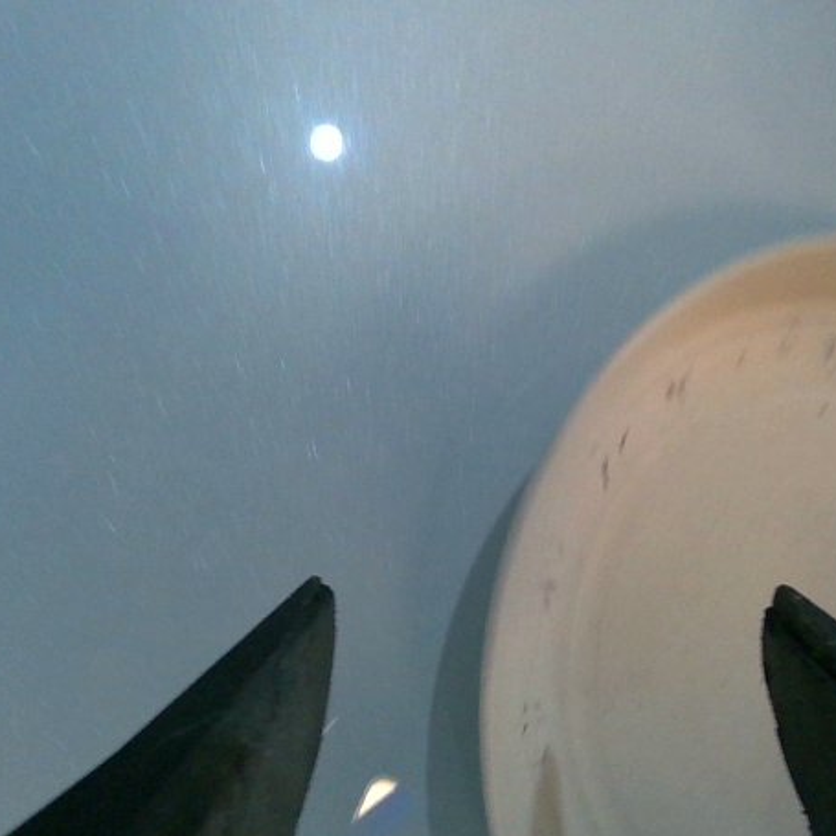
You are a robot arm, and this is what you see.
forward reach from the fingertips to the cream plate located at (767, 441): 0.094 m
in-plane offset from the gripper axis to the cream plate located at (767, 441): Right by 0.069 m, down by 0.027 m
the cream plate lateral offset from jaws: Right by 0.069 m
